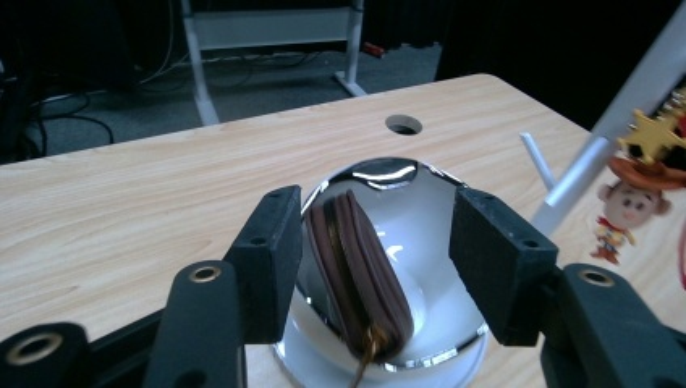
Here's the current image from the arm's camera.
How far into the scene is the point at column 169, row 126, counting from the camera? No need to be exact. 1487 millimetres
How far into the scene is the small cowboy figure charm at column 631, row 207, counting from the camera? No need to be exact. 214 millimetres
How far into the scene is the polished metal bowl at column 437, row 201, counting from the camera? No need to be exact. 239 millimetres
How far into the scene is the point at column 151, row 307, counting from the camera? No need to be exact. 256 millimetres
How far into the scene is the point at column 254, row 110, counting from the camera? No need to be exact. 1635 millimetres
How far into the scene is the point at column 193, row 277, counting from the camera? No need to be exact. 65 millimetres
